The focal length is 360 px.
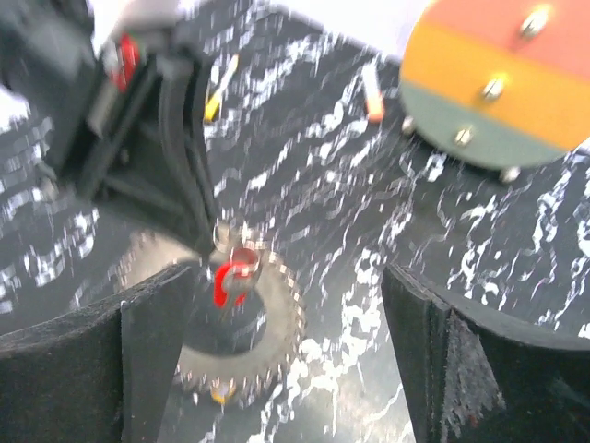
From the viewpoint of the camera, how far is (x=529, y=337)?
70 millimetres

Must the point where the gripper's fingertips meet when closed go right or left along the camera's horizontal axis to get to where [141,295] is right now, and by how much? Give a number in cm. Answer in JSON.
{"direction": "left", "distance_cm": 3.8}

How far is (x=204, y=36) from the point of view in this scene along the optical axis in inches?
26.16

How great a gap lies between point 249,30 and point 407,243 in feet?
1.636

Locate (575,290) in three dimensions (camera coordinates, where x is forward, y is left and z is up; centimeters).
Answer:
(43.0, -33.6, -7.8)

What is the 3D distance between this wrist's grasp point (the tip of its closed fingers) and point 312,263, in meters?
0.295

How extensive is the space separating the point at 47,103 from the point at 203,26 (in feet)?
1.960

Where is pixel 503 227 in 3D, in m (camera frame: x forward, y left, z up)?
(0.472, -0.273, -0.003)

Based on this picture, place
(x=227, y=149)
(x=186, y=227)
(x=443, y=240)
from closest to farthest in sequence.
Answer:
(x=186, y=227) → (x=443, y=240) → (x=227, y=149)

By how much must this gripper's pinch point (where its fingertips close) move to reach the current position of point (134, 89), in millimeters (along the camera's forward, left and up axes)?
(15, 66, 79)

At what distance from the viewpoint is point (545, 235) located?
1.533ft

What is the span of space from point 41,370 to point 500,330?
8.8 cm

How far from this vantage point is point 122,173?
0.203 m

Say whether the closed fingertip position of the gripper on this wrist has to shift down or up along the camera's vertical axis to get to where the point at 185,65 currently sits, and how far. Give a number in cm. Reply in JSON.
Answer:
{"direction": "up", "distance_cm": 9.2}

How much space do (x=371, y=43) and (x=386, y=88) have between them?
125 millimetres

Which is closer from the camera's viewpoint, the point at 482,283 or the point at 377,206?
the point at 482,283

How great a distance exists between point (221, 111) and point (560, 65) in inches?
17.13

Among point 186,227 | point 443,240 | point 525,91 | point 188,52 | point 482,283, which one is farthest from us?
point 443,240

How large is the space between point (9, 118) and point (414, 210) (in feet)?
2.033

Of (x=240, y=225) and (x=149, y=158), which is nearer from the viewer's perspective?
(x=149, y=158)

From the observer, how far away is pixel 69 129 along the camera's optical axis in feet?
0.564

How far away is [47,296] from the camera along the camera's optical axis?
0.413 metres

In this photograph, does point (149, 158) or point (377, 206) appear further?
point (377, 206)

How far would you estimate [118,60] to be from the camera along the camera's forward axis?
0.154 m

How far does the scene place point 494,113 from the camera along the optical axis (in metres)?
0.430

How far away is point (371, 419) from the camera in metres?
0.357

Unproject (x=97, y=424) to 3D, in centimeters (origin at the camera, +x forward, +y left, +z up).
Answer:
(7.8, 4.3, -4.3)
